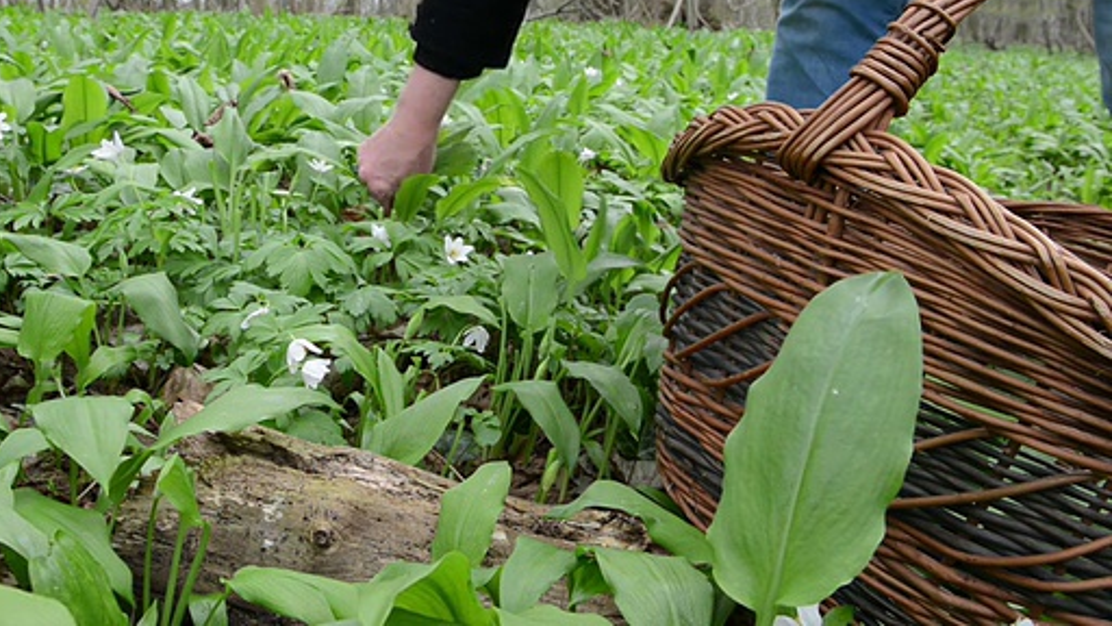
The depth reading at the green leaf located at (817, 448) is 63.8 centimetres.
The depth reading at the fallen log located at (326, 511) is 77.8 centimetres.
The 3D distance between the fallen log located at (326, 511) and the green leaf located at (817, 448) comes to 27.4 centimetres.
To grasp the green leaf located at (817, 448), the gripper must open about 7.5 centimetres.
